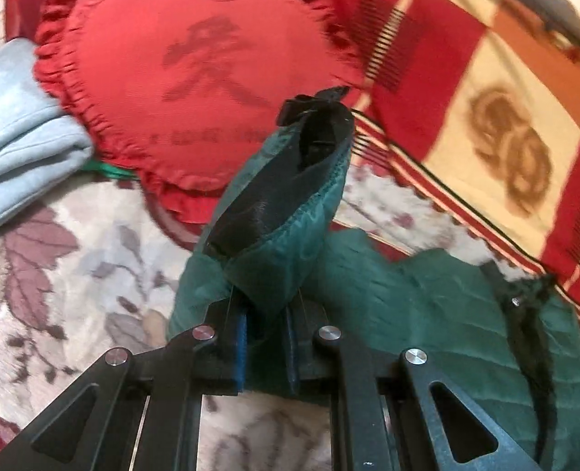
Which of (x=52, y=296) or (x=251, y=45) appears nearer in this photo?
(x=52, y=296)

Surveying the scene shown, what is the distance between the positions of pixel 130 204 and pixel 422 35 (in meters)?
0.462

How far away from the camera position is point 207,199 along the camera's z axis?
34.3 cm

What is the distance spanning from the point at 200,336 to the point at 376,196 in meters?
0.358

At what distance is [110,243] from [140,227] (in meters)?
0.043

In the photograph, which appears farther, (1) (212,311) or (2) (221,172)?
(2) (221,172)

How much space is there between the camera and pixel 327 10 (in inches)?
12.87

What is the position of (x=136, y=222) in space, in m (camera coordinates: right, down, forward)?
(-0.173, -0.012, 0.286)

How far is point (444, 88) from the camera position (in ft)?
1.072

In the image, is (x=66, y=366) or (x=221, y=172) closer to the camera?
(x=66, y=366)

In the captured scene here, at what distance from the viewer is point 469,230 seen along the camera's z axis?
367mm

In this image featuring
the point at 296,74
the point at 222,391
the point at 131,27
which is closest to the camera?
the point at 222,391

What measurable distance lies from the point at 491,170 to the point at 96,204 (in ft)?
1.733

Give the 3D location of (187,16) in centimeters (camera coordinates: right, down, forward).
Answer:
(-11.6, -25.7, 24.3)

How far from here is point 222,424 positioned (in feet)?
0.639

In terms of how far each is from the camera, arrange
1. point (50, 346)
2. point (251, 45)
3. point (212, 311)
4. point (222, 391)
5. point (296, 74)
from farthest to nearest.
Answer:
point (296, 74)
point (251, 45)
point (50, 346)
point (212, 311)
point (222, 391)

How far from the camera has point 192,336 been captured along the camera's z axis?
74 mm

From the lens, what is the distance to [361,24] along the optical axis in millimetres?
322

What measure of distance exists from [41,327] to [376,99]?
0.483m

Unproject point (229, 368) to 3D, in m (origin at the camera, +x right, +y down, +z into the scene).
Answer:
(-0.015, 0.036, 0.068)

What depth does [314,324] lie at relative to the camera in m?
0.084

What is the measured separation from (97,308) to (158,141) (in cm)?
18.9

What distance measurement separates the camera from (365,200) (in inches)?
15.49
